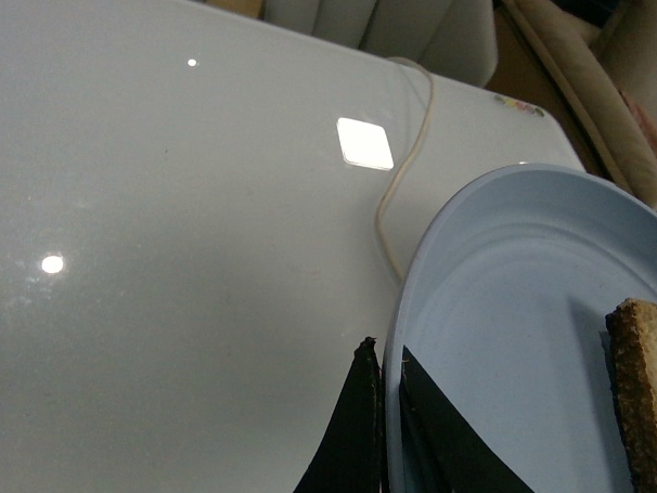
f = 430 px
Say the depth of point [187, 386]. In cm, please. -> Point [187, 386] sits about 32.4 cm away.
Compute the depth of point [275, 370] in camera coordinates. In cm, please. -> The depth is 36.1 cm.
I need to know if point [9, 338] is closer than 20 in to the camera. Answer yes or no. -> yes
